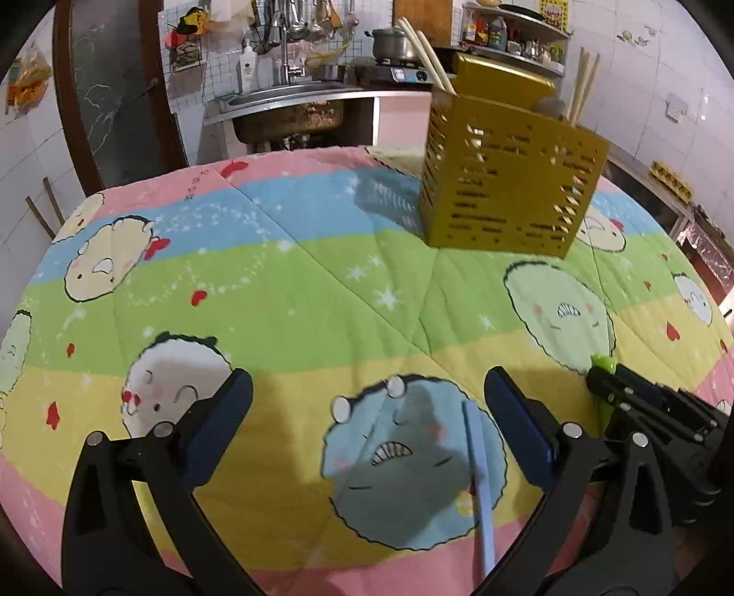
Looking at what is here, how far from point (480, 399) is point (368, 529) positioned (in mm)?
94

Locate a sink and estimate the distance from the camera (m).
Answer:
[293, 105], 0.806 m

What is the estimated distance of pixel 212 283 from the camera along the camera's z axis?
0.197 m

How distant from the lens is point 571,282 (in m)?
0.210

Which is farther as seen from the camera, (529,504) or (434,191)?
(434,191)

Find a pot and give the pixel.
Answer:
(390, 43)

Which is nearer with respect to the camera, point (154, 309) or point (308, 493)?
point (308, 493)

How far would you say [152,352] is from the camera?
15.4 cm

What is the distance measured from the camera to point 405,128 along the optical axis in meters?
1.048

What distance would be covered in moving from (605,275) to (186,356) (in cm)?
37.6

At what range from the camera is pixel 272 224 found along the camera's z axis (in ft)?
0.799

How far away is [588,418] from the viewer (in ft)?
0.424

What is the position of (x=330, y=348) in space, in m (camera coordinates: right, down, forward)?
(-0.022, 0.034, 0.168)

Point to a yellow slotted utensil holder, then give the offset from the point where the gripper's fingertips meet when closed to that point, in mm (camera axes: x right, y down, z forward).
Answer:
(509, 184), offset (110, -118, 58)

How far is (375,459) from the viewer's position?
12.5 centimetres

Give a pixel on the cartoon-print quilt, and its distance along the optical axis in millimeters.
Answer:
(284, 284), 199 millimeters

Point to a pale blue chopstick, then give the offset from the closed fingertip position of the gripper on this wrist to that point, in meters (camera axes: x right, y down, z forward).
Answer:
[479,476], offset (0.058, 0.059, -0.016)

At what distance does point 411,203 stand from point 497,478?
0.812 feet

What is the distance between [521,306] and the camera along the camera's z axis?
0.189 meters

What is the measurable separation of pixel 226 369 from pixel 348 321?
8.4cm

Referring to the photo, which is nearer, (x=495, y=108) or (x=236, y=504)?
(x=236, y=504)

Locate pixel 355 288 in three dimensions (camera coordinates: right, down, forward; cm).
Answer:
(-0.8, -0.3, 20.0)
